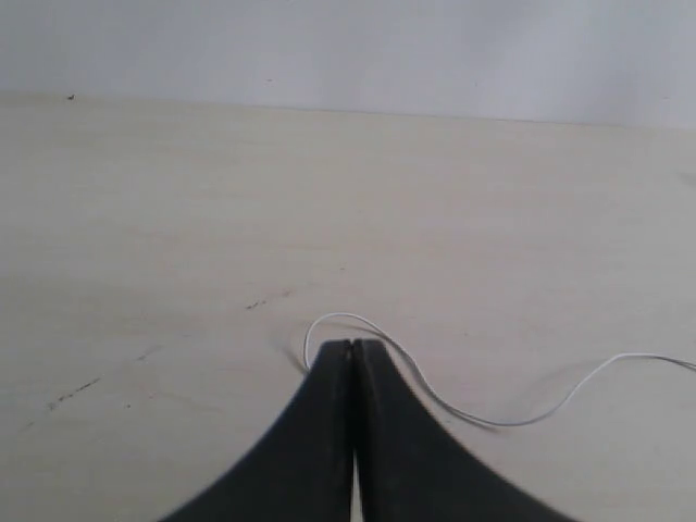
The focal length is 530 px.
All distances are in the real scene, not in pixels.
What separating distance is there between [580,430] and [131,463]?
247 mm

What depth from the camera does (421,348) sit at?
355mm

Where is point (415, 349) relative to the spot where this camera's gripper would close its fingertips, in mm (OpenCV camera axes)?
(45, 43, 234)

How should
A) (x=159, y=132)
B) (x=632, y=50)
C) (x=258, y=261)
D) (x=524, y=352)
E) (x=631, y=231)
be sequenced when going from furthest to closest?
(x=632, y=50) → (x=159, y=132) → (x=631, y=231) → (x=258, y=261) → (x=524, y=352)

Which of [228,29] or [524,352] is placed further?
[228,29]

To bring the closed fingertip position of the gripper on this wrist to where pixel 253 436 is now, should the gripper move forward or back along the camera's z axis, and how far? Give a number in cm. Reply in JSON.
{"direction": "forward", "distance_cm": 17.3}

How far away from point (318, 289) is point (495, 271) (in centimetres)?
14.5

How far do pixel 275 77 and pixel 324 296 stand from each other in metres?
0.351

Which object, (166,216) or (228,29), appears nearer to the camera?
(166,216)

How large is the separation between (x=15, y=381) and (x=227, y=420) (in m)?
0.126

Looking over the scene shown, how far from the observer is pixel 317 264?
16.50 inches

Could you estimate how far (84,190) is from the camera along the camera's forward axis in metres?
0.477

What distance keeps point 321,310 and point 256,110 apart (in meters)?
0.358

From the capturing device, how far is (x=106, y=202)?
46.6cm

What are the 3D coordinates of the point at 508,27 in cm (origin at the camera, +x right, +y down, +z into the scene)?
(18.7, -24.1, 62.2)

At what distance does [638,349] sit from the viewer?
0.369 metres

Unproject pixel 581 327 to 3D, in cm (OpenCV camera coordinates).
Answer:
(16.7, 6.5, 38.2)

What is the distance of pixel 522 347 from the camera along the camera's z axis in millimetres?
362

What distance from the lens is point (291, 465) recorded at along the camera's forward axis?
7.0 centimetres

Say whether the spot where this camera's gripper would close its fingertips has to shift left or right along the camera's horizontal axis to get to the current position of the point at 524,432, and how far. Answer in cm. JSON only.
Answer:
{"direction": "right", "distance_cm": 10.0}

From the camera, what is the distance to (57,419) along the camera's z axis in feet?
0.963

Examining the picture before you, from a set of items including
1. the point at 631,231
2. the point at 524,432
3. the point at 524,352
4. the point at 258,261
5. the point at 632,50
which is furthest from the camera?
the point at 632,50

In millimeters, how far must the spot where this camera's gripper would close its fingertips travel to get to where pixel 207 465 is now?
194

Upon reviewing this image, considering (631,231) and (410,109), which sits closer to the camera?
(631,231)

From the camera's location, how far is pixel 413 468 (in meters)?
0.069

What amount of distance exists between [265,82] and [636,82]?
46.0 centimetres

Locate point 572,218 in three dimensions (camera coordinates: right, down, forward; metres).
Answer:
(0.213, -0.018, 0.506)
